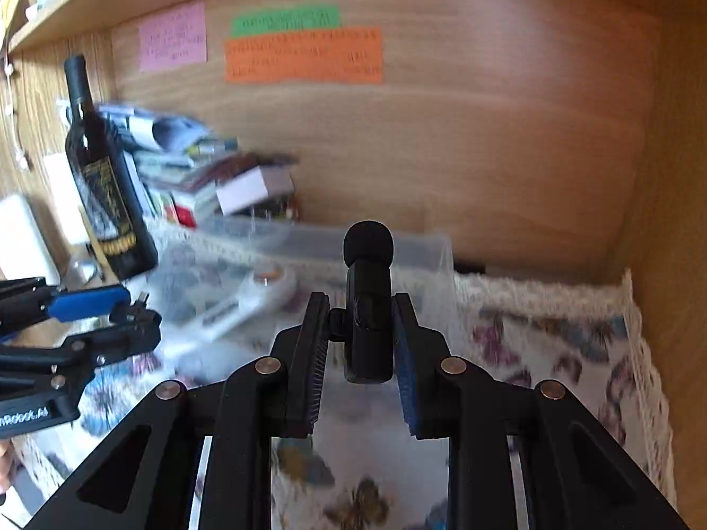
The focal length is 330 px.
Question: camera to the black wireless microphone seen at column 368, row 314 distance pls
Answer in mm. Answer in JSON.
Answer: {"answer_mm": 105}

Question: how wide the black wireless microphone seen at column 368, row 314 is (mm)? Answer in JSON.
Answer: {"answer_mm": 16}

